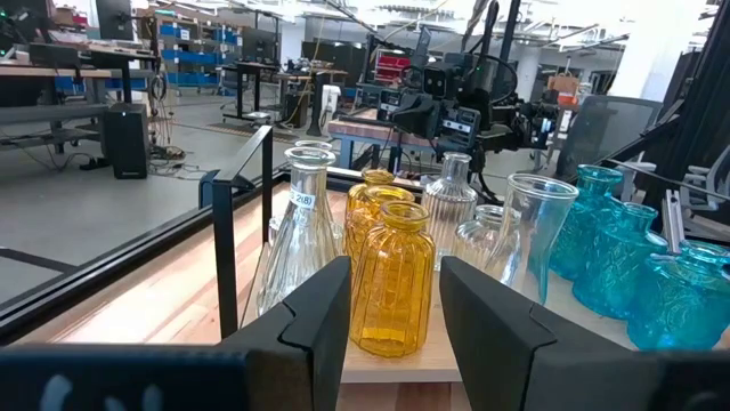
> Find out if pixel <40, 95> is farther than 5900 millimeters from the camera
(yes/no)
No
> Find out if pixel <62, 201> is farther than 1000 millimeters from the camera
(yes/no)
Yes
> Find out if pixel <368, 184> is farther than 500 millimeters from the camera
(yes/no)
No
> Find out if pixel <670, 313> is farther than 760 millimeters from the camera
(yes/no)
No
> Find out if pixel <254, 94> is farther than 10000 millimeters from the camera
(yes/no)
No
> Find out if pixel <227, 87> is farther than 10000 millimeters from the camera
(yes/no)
No
